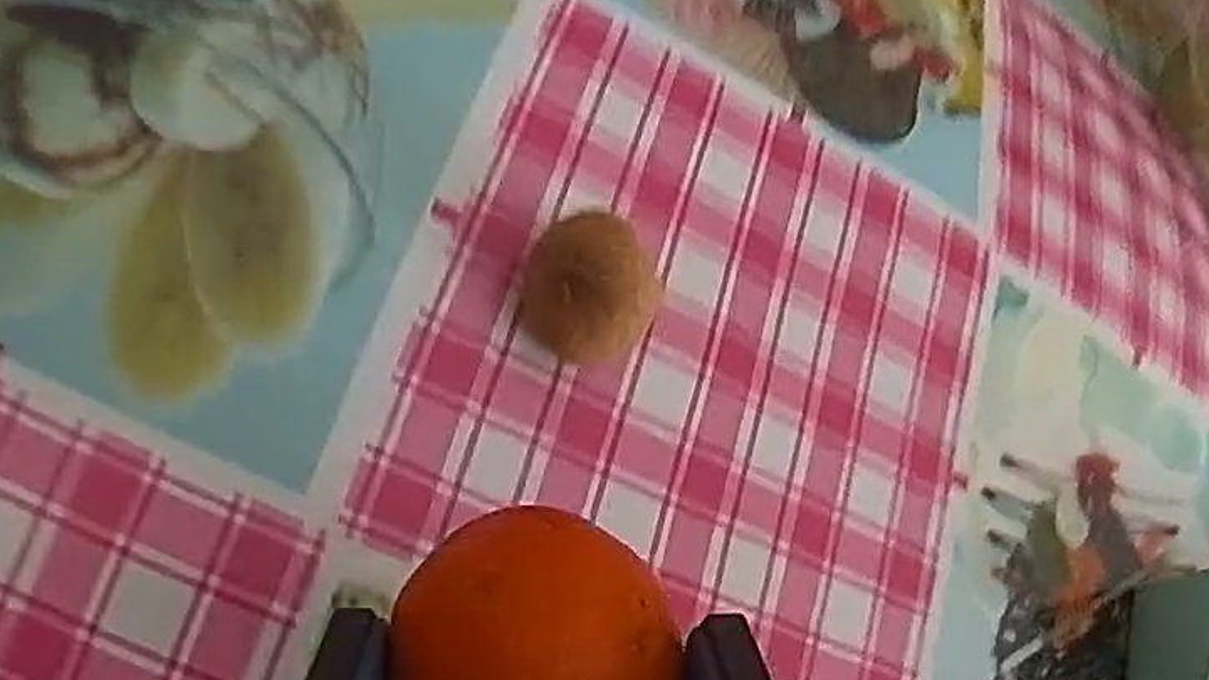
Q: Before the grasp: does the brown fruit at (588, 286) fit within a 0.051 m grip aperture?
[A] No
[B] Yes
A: [B] Yes
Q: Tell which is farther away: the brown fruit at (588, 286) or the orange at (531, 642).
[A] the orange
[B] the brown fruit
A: [B] the brown fruit
